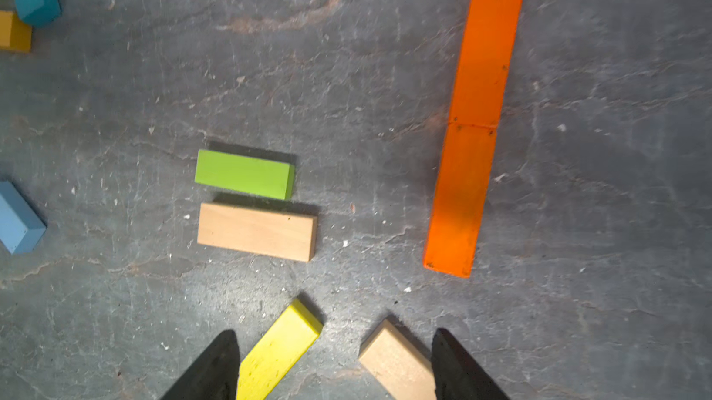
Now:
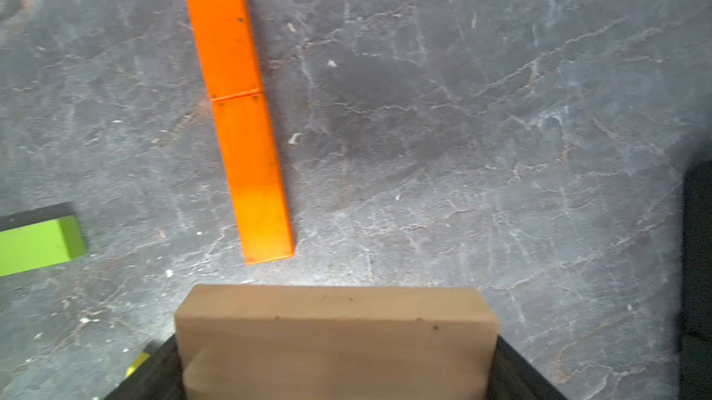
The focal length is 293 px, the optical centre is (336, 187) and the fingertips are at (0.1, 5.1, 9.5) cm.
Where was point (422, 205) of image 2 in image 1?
[605, 288]
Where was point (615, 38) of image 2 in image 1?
out of view
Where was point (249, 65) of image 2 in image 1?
[497, 105]
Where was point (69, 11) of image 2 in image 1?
[359, 18]
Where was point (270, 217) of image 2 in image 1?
[462, 236]
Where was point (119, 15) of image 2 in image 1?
[395, 32]
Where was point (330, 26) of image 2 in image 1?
[573, 96]
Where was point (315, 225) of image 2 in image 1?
[490, 260]
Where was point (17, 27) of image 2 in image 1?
[317, 17]
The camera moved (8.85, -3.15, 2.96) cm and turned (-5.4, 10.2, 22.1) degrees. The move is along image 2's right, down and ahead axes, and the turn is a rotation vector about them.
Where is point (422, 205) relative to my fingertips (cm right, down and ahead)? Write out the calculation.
In image 1: (605, 288)
Lens distortion: small
Without the rotation = (605, 288) rotated by (5.4, -10.2, -22.1) degrees = (530, 164)
Disparity in x = 530 - 422 = 108 px
Pixels from centre = 530 - 336 = 194 px
Depth = (focal length · move right - pixels from centre · move ahead) / disparity = (293 · 8.85 - 194 · 2.96) / 108 = (2593.05 - 574.24) / 108 = 2018.81 / 108 = 18.7 cm
Right of the camera = (x - centre x) · depth / focal length = (422 - 336) · 18.7 / 293 = 5.5 cm
Down from the camera = (y - centre y) · depth / focal length = (205 - 187) · 18.7 / 293 = 1.1 cm
Offset = (right, down, depth) - fingertips = (5.5, 1.1, 18.7) - (0.1, 5.1, 9.5) = (5.4, -4.0, 9.2) cm
Between the fingers? no
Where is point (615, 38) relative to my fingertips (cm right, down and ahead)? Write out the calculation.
In image 1: out of view, so can't triangulate
Depth by eye ≈ 18.0 cm
Right of the camera ≈ 17.3 cm
Down from the camera ≈ -8.5 cm
Offset = (right, down, depth) - fingertips = (17.3, -8.5, 18.0) - (0.1, 5.1, 9.5) = (17.2, -13.6, 8.5) cm
Between the fingers? no
